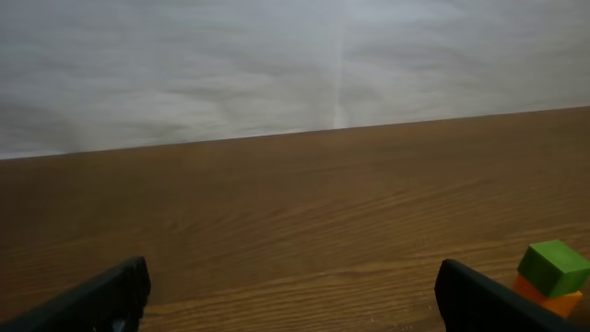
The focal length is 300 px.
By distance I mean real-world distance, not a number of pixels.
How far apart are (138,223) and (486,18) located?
773mm

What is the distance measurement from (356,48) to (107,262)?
1.828ft

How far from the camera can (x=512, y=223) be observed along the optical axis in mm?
388

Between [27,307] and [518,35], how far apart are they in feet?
3.16

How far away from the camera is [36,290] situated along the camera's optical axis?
30.2 cm

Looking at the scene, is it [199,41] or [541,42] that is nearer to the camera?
[199,41]

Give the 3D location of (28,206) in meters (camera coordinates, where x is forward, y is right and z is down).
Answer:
(0.428, -0.376, 0.057)

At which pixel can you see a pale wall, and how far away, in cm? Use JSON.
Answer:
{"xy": [295, 65], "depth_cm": 59.5}

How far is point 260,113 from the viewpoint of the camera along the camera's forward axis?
629 mm

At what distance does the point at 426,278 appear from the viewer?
311 mm

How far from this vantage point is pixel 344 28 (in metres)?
0.58

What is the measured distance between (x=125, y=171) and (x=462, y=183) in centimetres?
56.3

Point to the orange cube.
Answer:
(544, 301)

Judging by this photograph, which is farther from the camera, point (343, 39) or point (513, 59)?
point (513, 59)

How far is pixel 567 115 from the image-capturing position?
0.76 m

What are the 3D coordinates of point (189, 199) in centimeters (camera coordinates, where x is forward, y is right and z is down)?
(44.2, -14.6, 4.9)

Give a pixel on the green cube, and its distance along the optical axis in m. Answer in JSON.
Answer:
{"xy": [553, 266], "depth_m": 0.208}

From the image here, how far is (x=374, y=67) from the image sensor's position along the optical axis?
0.63 metres

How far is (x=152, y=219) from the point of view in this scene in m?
0.40
